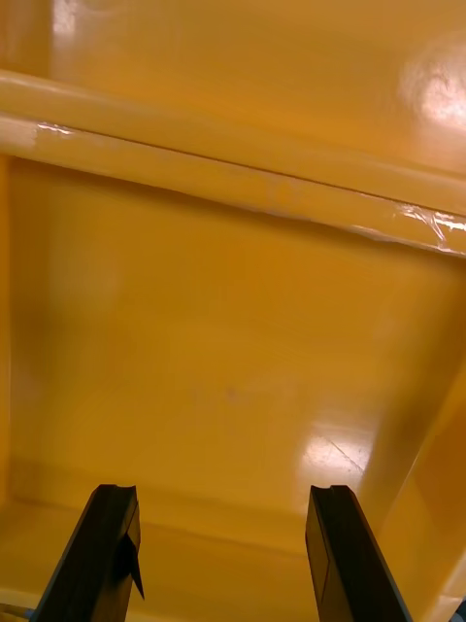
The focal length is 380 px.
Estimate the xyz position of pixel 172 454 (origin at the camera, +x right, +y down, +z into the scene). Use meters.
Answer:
(-0.039, 0.108, 0.287)

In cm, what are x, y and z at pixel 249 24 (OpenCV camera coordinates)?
(1.2, -14.4, 19.1)

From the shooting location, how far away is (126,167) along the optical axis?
156 mm

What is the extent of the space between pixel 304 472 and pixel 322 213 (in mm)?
207

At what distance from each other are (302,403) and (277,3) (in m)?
0.232

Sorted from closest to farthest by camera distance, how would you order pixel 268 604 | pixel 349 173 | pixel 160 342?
pixel 349 173
pixel 160 342
pixel 268 604

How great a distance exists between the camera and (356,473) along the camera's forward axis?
0.285 m

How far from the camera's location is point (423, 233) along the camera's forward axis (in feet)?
0.525

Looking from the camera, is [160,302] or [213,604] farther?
[213,604]

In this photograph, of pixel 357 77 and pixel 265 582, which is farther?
pixel 265 582

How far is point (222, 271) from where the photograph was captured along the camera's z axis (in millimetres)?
237

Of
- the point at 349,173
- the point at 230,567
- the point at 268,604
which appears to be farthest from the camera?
the point at 230,567

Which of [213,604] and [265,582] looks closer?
[213,604]

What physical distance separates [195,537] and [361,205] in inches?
11.40

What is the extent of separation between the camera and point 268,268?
234mm

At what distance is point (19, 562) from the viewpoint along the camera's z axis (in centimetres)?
27.1

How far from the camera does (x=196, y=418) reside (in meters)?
0.275

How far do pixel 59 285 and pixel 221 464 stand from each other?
0.173 meters

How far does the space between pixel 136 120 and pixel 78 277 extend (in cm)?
12.2

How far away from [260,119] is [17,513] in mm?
336

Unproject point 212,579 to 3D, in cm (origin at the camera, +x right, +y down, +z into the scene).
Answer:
(-1.0, 20.4, 28.8)

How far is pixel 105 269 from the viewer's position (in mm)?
240

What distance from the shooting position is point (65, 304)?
24.9cm
